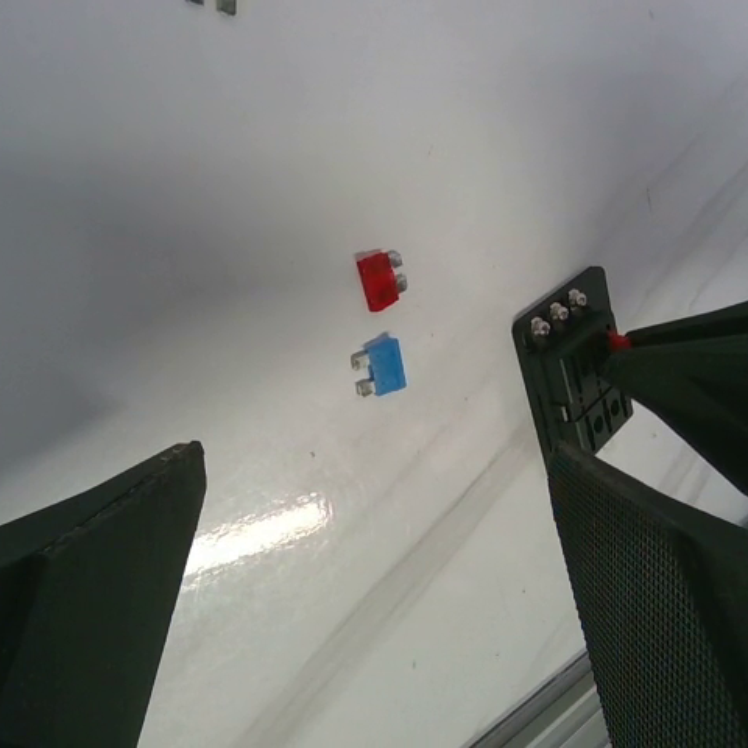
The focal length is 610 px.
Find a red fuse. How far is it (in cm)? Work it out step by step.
Pixel: (384, 284)
Edges: (376, 251), (390, 303)
Apparent size = sqrt((390 - 376)**2 + (303 - 251)**2) = 54 px
Real size ~ 1.9 cm
Distance = focal length * real size / apparent size = 610 * 1.9 / 54 = 21.5 cm
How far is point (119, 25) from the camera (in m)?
0.15
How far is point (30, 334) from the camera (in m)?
0.15
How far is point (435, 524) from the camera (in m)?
0.25
